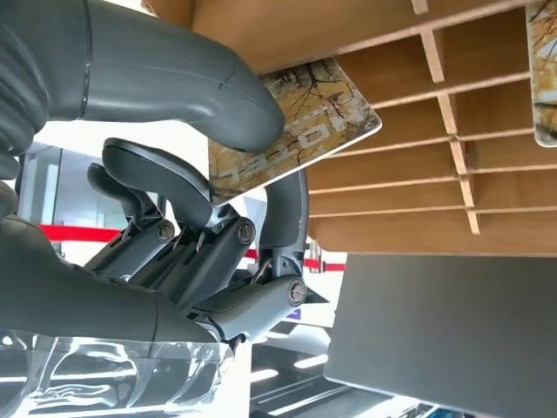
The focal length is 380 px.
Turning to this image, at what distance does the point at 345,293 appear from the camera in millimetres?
318

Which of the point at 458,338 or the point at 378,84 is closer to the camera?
the point at 378,84

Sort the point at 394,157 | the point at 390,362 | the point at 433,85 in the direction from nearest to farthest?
the point at 433,85 → the point at 394,157 → the point at 390,362

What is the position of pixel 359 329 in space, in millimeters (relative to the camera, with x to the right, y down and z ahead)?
(63, 94, 292)

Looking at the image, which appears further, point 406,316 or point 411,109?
point 406,316

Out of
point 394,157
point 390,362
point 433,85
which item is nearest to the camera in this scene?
point 433,85

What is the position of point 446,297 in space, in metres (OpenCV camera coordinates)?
(0.117, 0.061, 0.260)

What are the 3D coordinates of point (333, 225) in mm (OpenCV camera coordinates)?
(36, 11, 244)

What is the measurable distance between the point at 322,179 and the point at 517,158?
88 mm

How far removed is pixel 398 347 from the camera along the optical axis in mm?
265

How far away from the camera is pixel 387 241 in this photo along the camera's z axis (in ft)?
0.736

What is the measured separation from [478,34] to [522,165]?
5.6 cm

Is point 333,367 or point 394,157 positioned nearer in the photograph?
point 394,157

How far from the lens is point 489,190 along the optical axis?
0.563 feet

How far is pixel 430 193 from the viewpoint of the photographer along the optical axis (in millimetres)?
189

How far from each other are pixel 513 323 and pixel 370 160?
14.3cm

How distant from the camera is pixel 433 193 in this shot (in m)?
0.188

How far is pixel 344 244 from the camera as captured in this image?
239 millimetres

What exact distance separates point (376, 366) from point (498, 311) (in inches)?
3.52

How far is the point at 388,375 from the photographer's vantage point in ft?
0.848

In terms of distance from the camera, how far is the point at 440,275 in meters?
0.269
